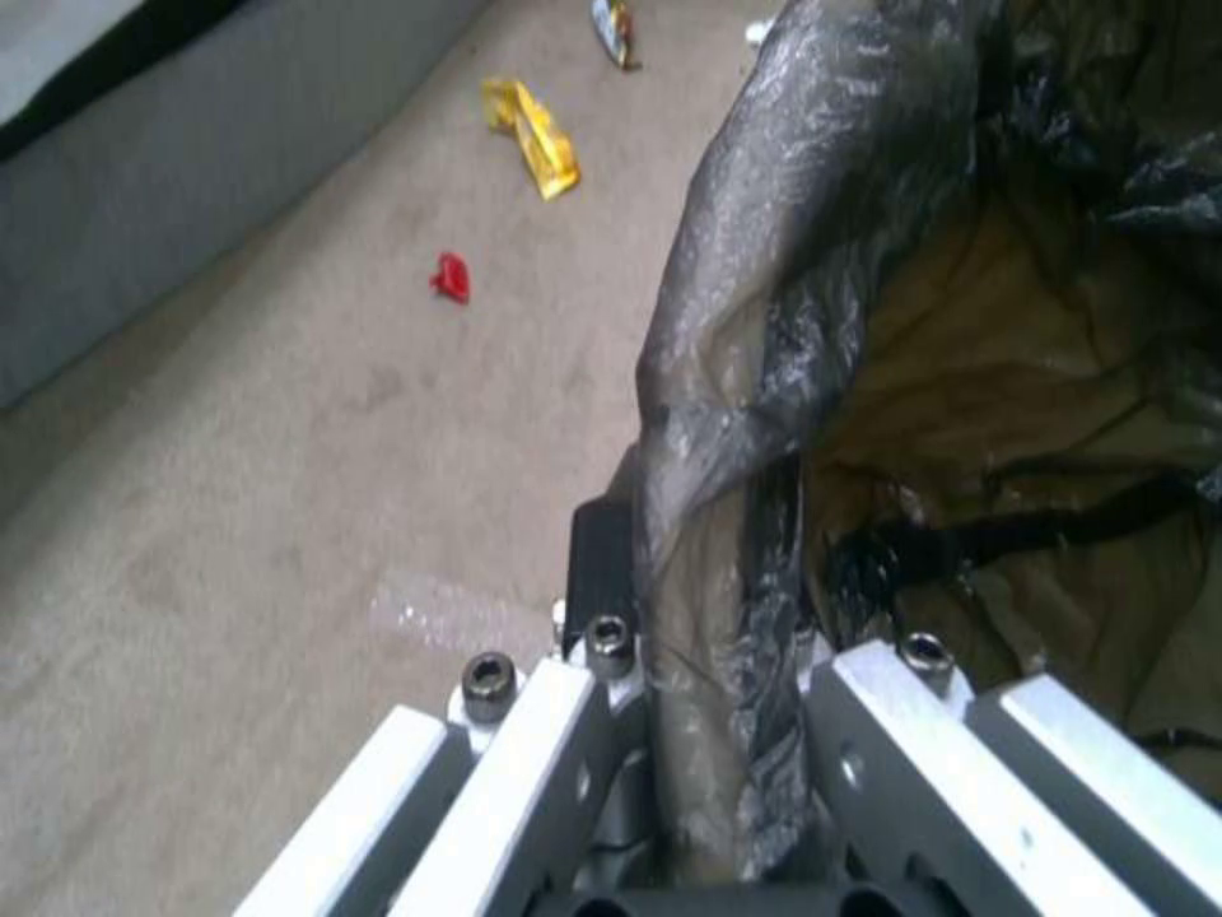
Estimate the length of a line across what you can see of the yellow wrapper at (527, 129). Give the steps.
True span: about 19.4 cm
Opposite edges: (490, 80), (570, 186)
Span in pixels = sqrt((570 - 490)^2 + (186 - 80)^2) = 133 px
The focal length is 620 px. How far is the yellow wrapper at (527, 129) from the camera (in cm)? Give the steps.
Distance from the camera = focal length * true span / span in pixels = 620 * 19.4 / 133 = 90.4 cm
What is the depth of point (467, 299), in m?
0.766
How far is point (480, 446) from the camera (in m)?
0.653
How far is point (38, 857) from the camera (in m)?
0.403
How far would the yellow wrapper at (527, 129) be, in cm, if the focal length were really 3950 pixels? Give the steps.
Distance from the camera = focal length * true span / span in pixels = 3950 * 19.4 / 133 = 576.2 cm
